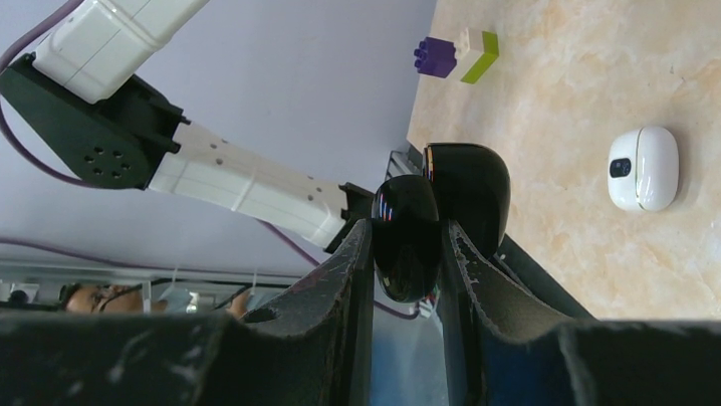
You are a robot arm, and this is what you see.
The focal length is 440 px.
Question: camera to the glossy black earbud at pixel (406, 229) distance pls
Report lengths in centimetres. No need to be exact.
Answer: 13 centimetres or so.

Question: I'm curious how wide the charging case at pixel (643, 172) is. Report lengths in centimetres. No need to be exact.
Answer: Best guess: 4 centimetres.

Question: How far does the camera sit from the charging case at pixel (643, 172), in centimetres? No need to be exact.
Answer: I'd say 26 centimetres.

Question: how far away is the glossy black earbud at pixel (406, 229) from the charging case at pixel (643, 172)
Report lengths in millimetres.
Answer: It's about 190 millimetres.

